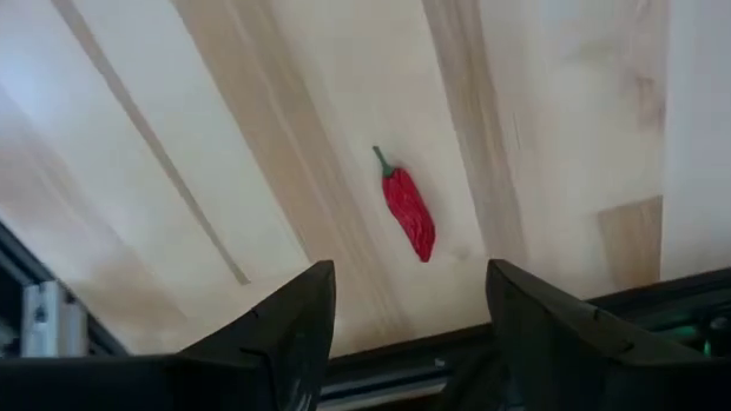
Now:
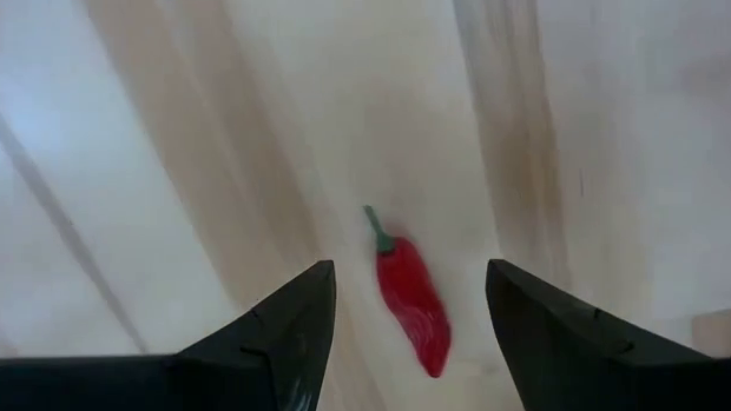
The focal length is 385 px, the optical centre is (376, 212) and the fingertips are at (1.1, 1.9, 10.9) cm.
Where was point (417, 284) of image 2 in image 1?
[411, 198]
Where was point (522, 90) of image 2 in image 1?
[471, 54]
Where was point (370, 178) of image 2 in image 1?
[376, 123]
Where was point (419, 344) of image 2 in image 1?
[413, 239]
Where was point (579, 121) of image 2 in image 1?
[511, 78]
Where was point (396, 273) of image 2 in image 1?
[396, 191]
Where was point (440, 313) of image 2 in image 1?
[426, 218]
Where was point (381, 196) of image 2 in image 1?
[383, 133]
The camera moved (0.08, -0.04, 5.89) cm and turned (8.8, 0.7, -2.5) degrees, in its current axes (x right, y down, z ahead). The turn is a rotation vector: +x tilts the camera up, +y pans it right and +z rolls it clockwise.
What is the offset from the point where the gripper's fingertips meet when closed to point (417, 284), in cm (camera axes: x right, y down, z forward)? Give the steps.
Same point in image 1: (411, 198)
Lens distortion: small
With the camera's turn undone = (411, 198) rotated by (-8.8, -0.7, 2.5) degrees = (406, 259)
Shift in y = 259 - 284 = -25 px
Pixels from centre = 259 - 212 = 47 px
Depth = (focal length × move down - pixels from centre × move ahead) / shift = (385 × (-0.04) - 47 × 5.89) / (-25) = (-15.4 - 276.83) / (-25) = -292.23 / (-25) = 11.7 cm
Right of the camera = (x - centre x) × depth / focal length = (417 - 376) × 11.7 / 385 = 1.2 cm
Down from the camera = (y - centre y) × depth / focal length = (284 - 212) × 11.7 / 385 = 2.2 cm
From the fingertips = (right, down, depth) - fingertips = (1.2, 2.2, 11.7) - (1.1, 1.9, 10.9) = (0.1, 0.3, 0.8) cm
Between the fingers? maybe
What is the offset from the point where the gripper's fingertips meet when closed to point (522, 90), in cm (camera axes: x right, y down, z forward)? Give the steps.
Same point in image 1: (471, 54)
Lens distortion: small
With the camera's turn undone = (471, 54) rotated by (-8.8, -0.7, 2.5) degrees = (467, 124)
Shift in x = 467 - 522 = -55 px
Pixels from centre = 467 - 376 = 91 px
Depth = (focal length × move right - pixels from centre × move ahead) / shift = (385 × 0.08 - 91 × 5.89) / (-55) = (30.8 - 535.99) / (-55) = -505.19 / (-55) = 9.2 cm
Right of the camera = (x - centre x) × depth / focal length = (522 - 376) × 9.2 / 385 = 3.5 cm
Down from the camera = (y - centre y) × depth / focal length = (90 - 212) × 9.2 / 385 = -2.9 cm
From the fingertips = (right, down, depth) - fingertips = (3.5, -2.9, 9.2) - (1.1, 1.9, 10.9) = (2.4, -4.8, -1.7) cm
Between the fingers? no
